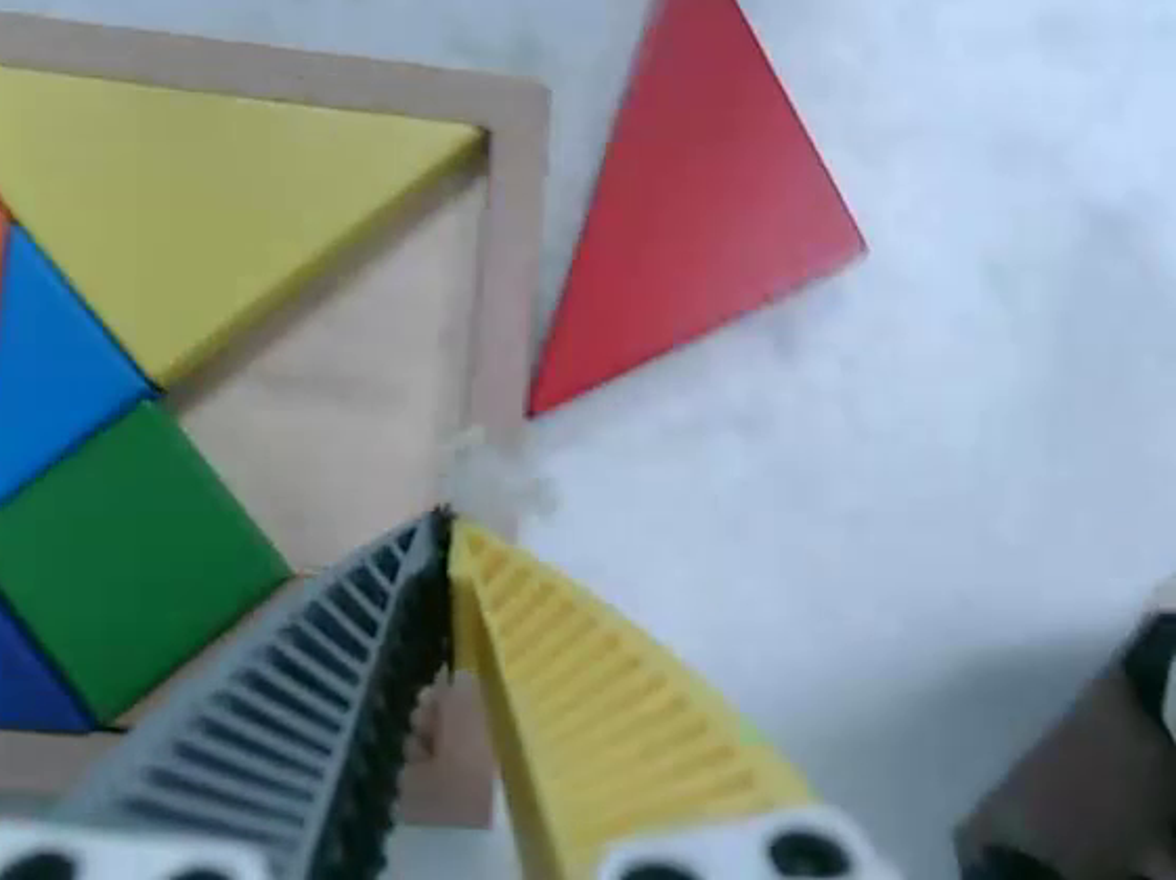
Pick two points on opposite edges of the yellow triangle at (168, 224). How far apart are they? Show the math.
True span ≈ 4.7 cm
Endpoints: (149, 376), (185, 91)
Apparent span = sqrt((185 - 149)^2 + (376 - 91)^2) = 287 px
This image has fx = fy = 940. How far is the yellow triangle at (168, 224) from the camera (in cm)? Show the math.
Depth = focal length * true span / apparent span = 940 * 4.7 / 287 = 15.4 cm
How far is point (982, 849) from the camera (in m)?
0.154
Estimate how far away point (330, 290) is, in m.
0.159
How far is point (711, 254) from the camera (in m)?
0.162
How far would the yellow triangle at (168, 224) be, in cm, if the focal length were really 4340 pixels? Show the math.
Depth = focal length * true span / apparent span = 4340 * 4.7 / 287 = 71.1 cm
